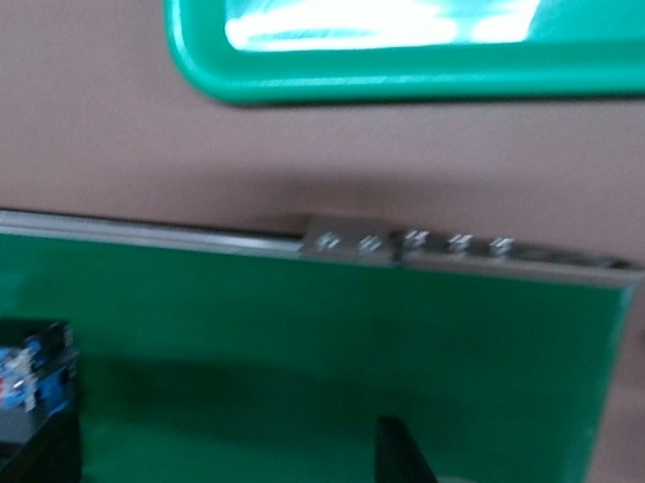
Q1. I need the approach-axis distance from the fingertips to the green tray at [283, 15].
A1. Approximately 0.079 m

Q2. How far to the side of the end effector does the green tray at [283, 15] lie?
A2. Right by 0.020 m

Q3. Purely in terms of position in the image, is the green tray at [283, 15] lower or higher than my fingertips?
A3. Higher

